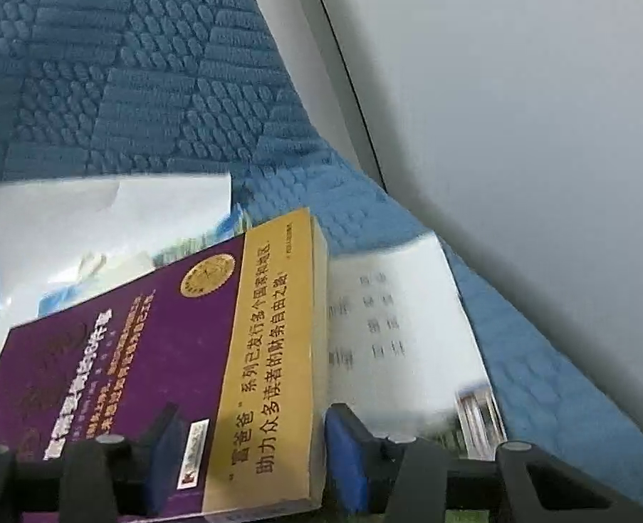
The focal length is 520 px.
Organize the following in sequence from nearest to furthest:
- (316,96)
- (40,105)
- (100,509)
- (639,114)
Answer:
(100,509) < (639,114) < (40,105) < (316,96)

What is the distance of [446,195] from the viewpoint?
0.42 m

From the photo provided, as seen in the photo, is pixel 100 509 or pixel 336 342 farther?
pixel 336 342

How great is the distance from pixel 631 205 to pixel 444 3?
0.520 feet

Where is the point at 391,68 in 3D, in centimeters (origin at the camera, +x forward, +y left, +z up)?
(37.8, -5.6, 14.5)

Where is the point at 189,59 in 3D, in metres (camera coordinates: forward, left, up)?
(0.324, 0.085, 0.136)

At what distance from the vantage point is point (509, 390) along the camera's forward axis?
20.0 cm

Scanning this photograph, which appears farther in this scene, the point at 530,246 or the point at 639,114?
the point at 530,246

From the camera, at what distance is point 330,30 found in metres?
0.41

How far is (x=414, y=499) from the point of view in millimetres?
73

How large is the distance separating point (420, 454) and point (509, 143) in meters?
0.27

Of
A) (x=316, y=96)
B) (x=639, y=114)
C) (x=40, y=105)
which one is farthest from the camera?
(x=316, y=96)

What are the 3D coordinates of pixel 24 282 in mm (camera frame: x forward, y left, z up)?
(350, 222, -14)

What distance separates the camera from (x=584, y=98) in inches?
9.13

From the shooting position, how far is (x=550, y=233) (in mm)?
319

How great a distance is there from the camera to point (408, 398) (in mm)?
211

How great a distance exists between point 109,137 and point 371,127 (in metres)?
0.23

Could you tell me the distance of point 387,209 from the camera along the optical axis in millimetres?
313

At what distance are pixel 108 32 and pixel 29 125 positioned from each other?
8.5cm

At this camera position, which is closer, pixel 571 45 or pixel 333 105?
pixel 571 45

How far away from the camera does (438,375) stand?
21.5 centimetres

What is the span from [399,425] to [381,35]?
280mm

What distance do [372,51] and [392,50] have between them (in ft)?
0.08
